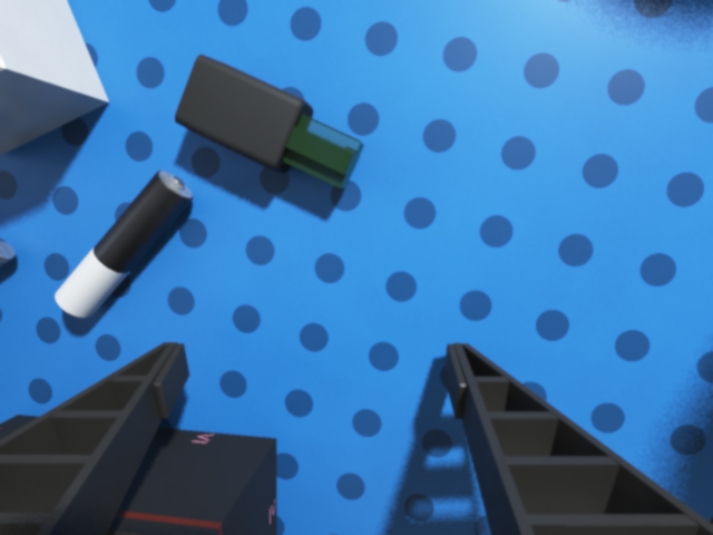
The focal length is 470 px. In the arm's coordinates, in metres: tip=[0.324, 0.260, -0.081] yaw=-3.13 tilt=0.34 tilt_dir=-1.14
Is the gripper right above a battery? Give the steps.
Battery: pixel (124, 244)
Going straight down, the gripper lands at: (323, 348)
Error right in the picture ≈ -0.048 m
Error up in the picture ≈ 0.027 m
Picture right, in the arm's axes = (cos(yaw), sin(yaw)) = (cos(-3.13), sin(-3.13)) = (-1.000, -0.012)
Picture up, in the arm's axes = (-sin(yaw), cos(yaw)) = (0.012, -1.000)
Move = error right × picture right + error up × picture up = -0.048 × (-1.000, -0.012) + 0.027 × (0.012, -1.000) = (0.048, -0.026) m
New position = tip + move = (0.324, 0.260) + (0.048, -0.026) = (0.372, 0.234) m
Distance to move = √(0.048² + (-0.026)²) = 0.055 m
Lined up (within 0.02 m)? 0.055 ≥ 0.02, so no
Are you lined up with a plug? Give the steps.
Plug: pixel (263, 123)
Going straight down, the gripper lands at: (323, 348)
Error right in the picture ≈ -0.010 m
Error up in the picture ≈ 0.055 m
Picture right, in the arm's axes = (cos(yaw), sin(yaw)) = (cos(-3.13), sin(-3.13)) = (-1.000, -0.012)
Picture up, in the arm's axes = (-sin(yaw), cos(yaw)) = (0.012, -1.000)
Move = error right × picture right + error up × picture up = -0.010 × (-1.000, -0.012) + 0.055 × (0.012, -1.000) = (0.011, -0.055) m
New position = tip + move = (0.324, 0.260) + (0.011, -0.055) = (0.335, 0.205) m
Distance to move = √(0.011² + (-0.055)²) = 0.056 m
Lined up (within 0.02 m)? 0.056 ≥ 0.02, so no
